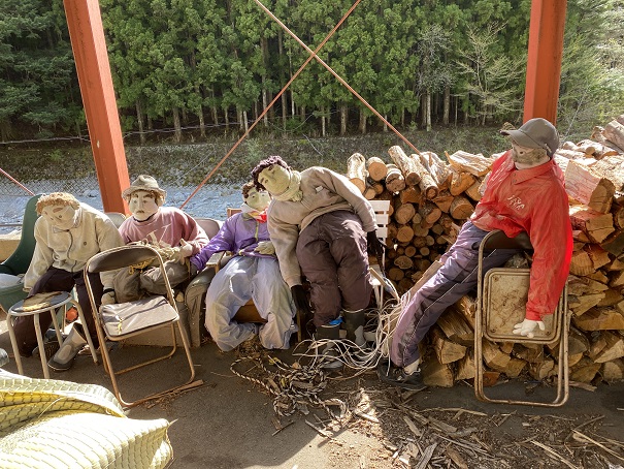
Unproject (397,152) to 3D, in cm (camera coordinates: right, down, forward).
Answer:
(97, -93, 510)

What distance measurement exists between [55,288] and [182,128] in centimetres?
1416

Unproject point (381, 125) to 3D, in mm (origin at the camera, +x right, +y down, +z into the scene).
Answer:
(2795, -4401, 18219)

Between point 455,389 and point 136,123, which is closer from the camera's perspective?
point 455,389

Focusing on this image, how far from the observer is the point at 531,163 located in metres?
2.51

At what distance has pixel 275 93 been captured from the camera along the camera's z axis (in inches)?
721

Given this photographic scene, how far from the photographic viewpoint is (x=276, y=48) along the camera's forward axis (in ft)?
60.3

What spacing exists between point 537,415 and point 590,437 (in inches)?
11.2

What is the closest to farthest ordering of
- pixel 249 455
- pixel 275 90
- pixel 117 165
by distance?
pixel 249 455 < pixel 117 165 < pixel 275 90

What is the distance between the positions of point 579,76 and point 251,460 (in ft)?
59.9

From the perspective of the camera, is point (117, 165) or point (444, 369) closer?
point (444, 369)

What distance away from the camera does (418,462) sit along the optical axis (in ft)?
8.23

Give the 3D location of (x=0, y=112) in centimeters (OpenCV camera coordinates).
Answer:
(-1172, -460, 1695)

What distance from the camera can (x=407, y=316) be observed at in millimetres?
2992

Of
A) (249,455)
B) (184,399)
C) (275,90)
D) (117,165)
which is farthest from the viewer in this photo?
(275,90)

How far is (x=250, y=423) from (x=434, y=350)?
136 centimetres

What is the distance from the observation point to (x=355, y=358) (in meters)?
3.42

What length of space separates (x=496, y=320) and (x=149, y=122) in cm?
1796

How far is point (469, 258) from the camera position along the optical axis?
2.81 m

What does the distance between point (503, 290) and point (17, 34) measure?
20.3 m

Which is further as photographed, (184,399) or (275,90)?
(275,90)

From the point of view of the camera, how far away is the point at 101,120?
448 cm

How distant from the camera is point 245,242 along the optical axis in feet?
12.9
